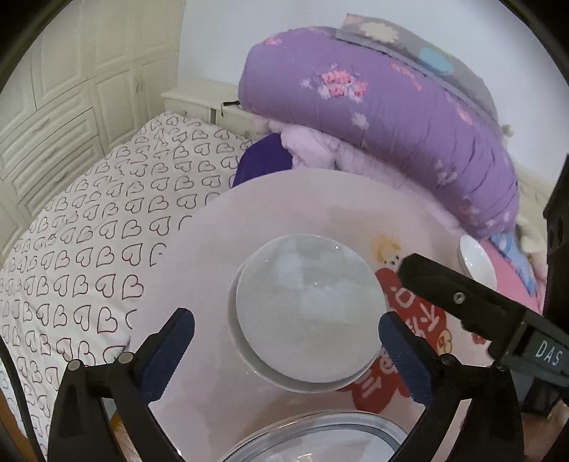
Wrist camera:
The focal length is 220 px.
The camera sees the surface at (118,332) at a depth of 56 cm.
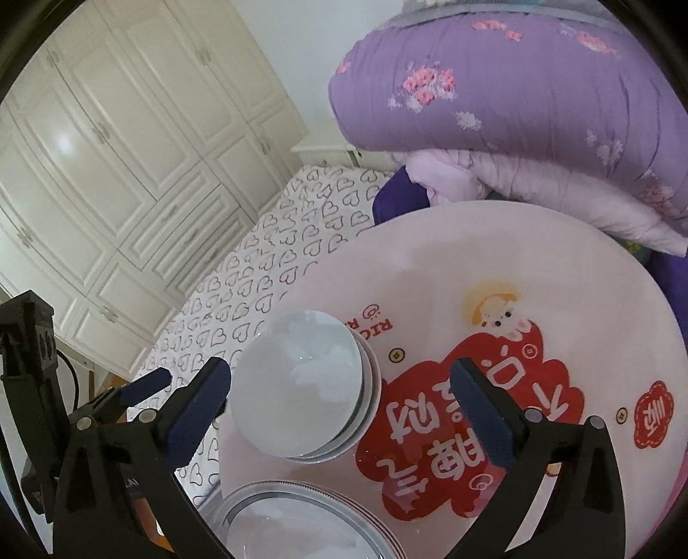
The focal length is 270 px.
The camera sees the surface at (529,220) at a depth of 27 cm.
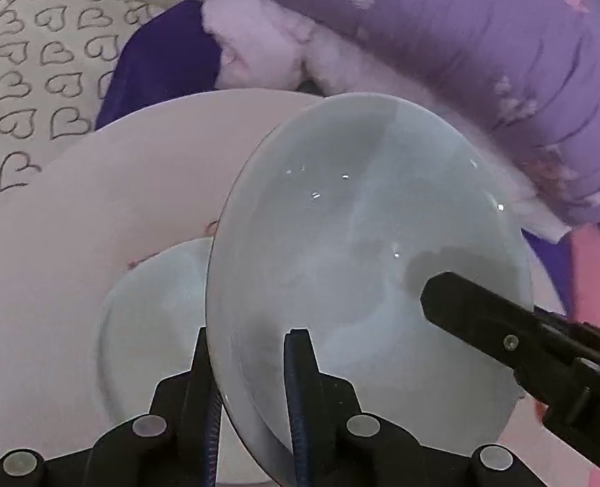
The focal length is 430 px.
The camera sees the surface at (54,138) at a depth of 83 cm.
